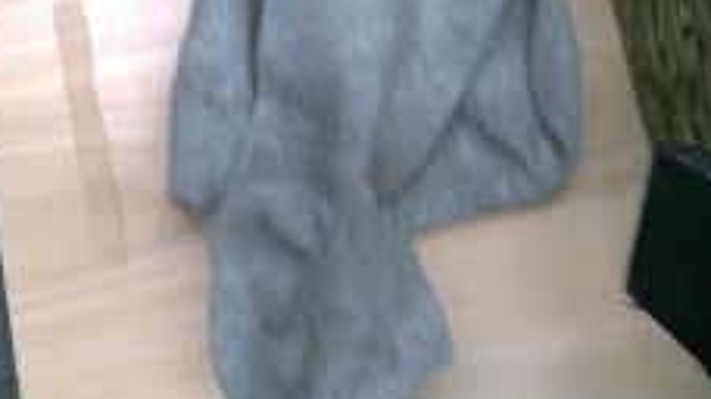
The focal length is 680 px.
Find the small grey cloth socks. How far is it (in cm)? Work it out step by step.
Position in the image: (369, 132)
Endpoints: (173, 124), (578, 124)
Apparent span = 578 - 173 = 405 px
True span ~ 10.9 cm
Depth = focal length * true span / apparent span = 680 * 10.9 / 405 = 18.3 cm
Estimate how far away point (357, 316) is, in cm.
17.9
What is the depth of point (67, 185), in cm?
19.5
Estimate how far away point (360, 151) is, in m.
0.182
